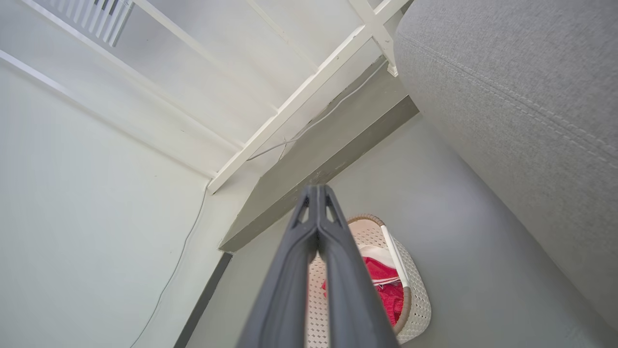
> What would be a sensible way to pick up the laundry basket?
Grip it by the rim and lift it level.
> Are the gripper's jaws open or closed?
The gripper's jaws are closed.
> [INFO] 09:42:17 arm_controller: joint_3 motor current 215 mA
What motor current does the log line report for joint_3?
The log reports a motor current of 215 mA for joint_3.
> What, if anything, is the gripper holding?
The gripper isn't holding anything.
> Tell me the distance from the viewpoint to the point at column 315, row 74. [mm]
741
